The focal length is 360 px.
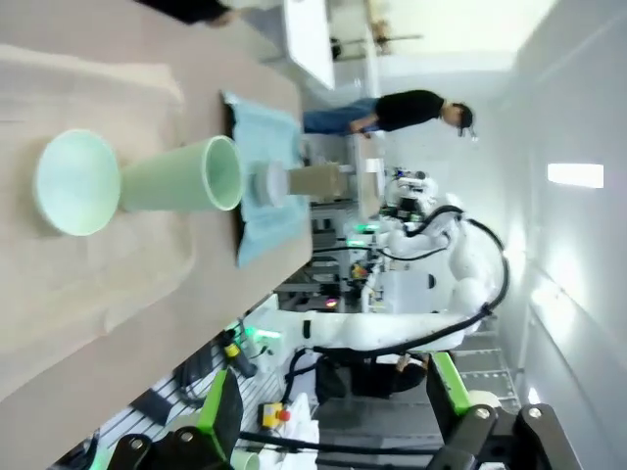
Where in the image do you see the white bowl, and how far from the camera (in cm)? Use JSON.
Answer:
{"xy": [262, 183], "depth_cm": 86.8}

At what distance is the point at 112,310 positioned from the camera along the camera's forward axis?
469 mm

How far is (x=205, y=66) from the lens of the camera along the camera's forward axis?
73.3cm

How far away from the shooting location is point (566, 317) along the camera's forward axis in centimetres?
351.6

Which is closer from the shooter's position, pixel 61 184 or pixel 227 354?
pixel 61 184

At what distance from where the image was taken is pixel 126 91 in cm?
46.9

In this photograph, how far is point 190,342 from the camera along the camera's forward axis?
0.69 meters

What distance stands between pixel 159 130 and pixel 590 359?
4.42m

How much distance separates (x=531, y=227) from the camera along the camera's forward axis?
4.50m

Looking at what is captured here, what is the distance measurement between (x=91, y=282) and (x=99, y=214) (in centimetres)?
9.9

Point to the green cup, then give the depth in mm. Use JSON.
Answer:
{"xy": [181, 177], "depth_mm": 398}

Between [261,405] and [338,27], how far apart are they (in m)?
4.66

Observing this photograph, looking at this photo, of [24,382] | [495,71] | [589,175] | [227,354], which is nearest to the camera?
[24,382]

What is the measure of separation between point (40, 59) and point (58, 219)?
0.20 metres

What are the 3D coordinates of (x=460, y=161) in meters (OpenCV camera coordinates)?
(2.390, -1.271, 5.102)

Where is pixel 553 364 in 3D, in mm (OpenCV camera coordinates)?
(3244, 1616, 3722)

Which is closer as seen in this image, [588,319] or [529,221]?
[588,319]

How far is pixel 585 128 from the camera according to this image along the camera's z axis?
3016 mm

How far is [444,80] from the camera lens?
4.74 m
